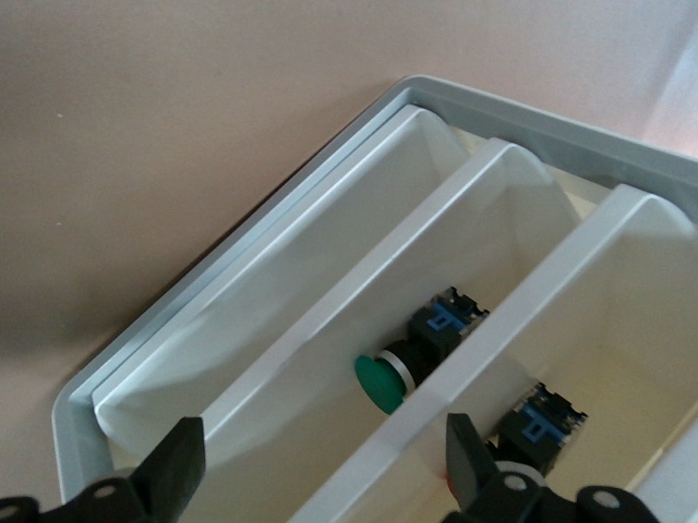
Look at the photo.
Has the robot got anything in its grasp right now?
No, it doesn't appear to be holding anything.
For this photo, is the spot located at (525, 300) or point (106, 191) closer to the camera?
the spot located at (525, 300)
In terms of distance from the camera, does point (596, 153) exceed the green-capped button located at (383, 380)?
no
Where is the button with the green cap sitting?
It is in one of the compartments of the pale divided container, between two white dividers.
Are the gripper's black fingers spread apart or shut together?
They are spread apart, so the gripper is open.
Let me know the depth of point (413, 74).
0.262 m
